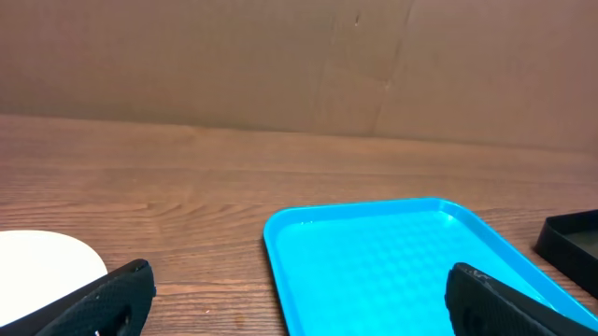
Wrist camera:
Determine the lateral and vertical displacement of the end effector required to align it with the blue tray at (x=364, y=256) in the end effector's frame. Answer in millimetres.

right: 74 mm, down: 167 mm

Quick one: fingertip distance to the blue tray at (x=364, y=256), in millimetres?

266 mm

